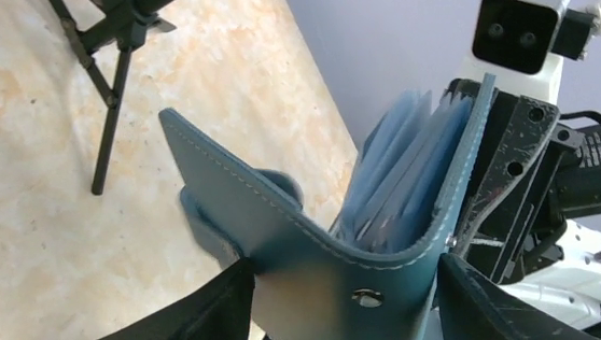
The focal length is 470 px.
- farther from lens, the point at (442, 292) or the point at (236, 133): point at (236, 133)
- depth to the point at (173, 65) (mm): 444
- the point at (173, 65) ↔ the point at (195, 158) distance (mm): 345
